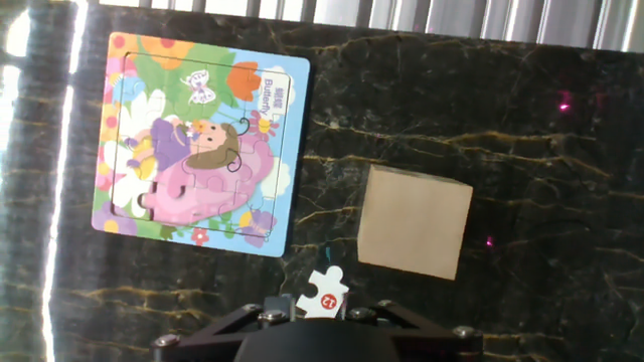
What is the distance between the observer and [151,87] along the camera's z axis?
335 millimetres

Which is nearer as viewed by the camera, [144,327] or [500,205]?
[500,205]

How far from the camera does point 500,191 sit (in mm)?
329

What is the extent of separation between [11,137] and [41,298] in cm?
12.7

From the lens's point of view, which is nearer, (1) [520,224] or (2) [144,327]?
(1) [520,224]

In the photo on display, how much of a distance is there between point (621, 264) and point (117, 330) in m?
0.381

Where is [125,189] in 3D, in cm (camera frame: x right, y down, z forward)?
(-15.0, 1.0, 34.3)

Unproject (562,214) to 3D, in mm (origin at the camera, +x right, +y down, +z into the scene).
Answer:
(171, 27, 328)

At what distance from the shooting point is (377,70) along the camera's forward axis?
0.328 meters

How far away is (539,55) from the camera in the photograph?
0.321m

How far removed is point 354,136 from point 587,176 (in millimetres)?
167

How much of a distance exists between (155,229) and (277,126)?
0.398ft

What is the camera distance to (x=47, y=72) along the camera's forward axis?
34.2cm

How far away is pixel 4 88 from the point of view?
34.6 cm

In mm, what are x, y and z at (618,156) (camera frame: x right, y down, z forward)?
(207, -14, 322)

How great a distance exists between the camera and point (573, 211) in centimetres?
32.8

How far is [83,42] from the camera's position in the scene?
0.339m

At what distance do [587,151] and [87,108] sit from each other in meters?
0.366

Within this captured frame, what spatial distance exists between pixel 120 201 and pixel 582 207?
1.112 ft

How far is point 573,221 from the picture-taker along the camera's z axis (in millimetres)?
328
